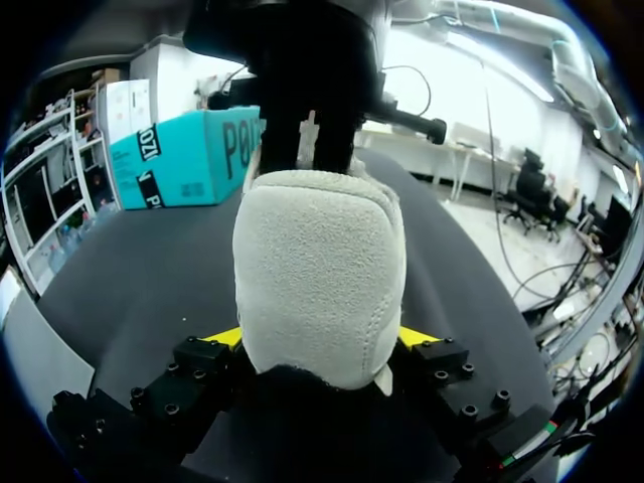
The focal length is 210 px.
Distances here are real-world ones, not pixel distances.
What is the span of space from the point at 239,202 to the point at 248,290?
11.62 inches

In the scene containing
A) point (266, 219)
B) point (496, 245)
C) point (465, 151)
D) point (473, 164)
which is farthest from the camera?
point (473, 164)

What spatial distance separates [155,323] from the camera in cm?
13.2

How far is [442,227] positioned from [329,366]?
291 millimetres

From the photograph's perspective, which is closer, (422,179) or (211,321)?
(211,321)

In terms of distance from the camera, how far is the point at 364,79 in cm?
8.0

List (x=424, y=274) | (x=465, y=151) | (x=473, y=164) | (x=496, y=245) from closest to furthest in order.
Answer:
(x=424, y=274)
(x=496, y=245)
(x=465, y=151)
(x=473, y=164)

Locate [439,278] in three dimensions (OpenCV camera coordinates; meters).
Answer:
(0.120, 0.032, 0.194)

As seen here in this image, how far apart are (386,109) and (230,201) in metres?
0.301

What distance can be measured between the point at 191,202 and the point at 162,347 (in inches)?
10.44

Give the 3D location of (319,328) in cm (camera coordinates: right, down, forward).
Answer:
(-0.1, 2.5, 6.1)

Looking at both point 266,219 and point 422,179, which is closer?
point 266,219

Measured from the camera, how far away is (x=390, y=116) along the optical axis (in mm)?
92

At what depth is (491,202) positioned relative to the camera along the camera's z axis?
2.697 m

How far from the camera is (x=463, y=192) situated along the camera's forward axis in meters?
2.800

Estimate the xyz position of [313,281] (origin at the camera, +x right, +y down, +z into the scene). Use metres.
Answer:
(-0.003, 0.010, 0.060)

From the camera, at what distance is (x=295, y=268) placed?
60mm

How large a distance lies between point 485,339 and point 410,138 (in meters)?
2.674

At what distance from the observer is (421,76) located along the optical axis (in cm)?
206.1

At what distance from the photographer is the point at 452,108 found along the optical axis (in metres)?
2.252

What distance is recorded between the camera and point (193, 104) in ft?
7.826

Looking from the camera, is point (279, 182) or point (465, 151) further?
point (465, 151)

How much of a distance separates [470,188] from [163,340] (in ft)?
12.970
